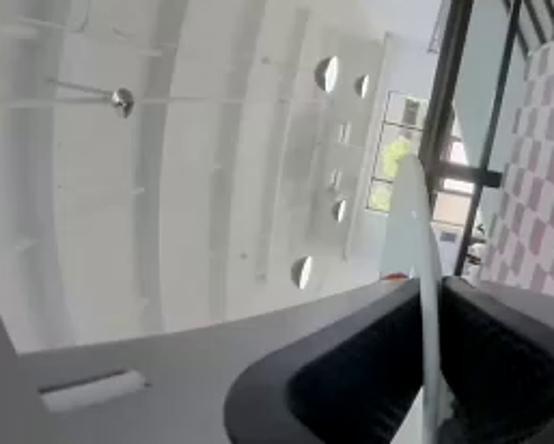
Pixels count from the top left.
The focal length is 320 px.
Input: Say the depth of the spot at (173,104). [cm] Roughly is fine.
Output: The spot at (173,104) sits about 372cm away.
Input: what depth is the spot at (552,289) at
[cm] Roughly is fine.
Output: That's 49cm.
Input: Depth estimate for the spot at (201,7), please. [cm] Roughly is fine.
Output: It's roughly 337cm from the lens.
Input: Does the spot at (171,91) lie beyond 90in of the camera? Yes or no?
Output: yes
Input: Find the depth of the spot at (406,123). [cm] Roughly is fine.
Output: 594cm or so.
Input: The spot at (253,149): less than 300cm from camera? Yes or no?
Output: no
